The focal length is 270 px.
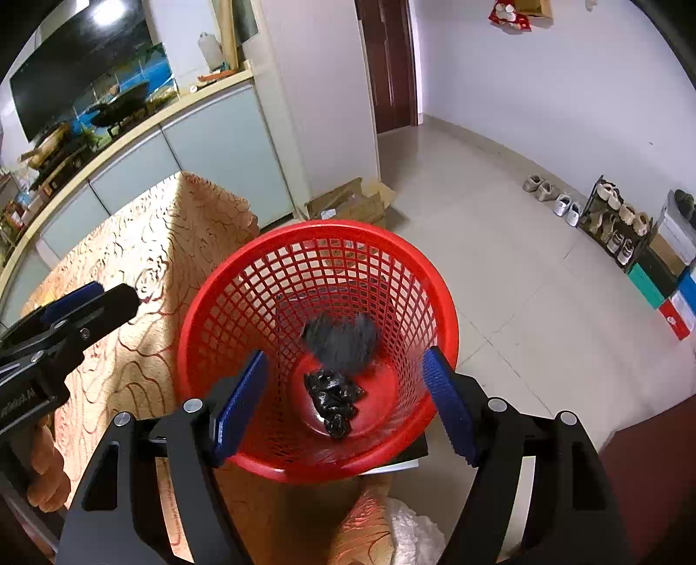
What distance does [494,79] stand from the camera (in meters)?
1.12

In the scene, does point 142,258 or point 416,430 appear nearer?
point 416,430

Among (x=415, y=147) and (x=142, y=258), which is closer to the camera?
(x=142, y=258)

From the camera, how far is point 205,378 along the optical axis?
180 millimetres

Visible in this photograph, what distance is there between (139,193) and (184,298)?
0.92 m

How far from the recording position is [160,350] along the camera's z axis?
17.3 cm

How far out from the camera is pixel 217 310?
215 mm

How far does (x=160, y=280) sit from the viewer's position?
0.22m

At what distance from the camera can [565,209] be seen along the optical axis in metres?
1.05

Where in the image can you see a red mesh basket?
(418, 278)

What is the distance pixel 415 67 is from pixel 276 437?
2.31 meters

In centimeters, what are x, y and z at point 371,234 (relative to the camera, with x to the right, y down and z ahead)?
(2.1, -4.2, 21.7)

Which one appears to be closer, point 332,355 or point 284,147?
point 332,355

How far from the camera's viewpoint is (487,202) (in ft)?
3.99

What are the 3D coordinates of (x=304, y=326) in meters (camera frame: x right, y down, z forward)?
(-0.047, 0.046, 0.299)

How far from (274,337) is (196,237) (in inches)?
7.46

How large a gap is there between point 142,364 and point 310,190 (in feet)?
2.88

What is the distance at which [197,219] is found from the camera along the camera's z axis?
372mm
